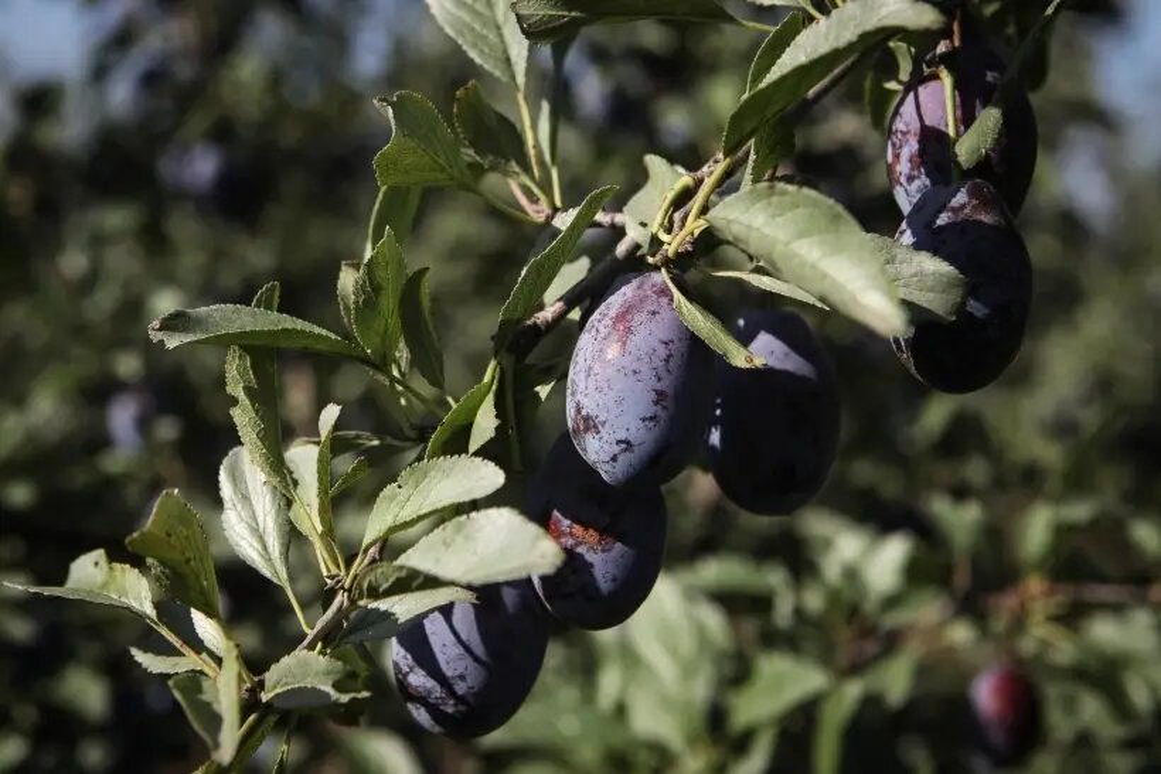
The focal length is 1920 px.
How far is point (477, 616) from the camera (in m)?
0.44
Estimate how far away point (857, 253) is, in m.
0.35
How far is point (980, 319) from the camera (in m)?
0.40
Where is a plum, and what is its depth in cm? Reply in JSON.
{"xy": [988, 287], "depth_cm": 40.4}
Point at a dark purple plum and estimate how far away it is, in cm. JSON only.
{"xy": [637, 388], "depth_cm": 40.6}
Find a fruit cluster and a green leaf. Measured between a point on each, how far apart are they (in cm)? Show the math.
Fruit cluster: pixel (738, 416), depth ≈ 44.4 cm
Green leaf: pixel (245, 330), depth ≈ 40.5 cm
Gap across the image ≈ 10.9 cm
Depth gap = 44.4 − 40.5 = 3.9 cm
Straight-line distance = √(gap across the image² + depth gap²) = √(10.9² + 3.9²) = 11.6 cm
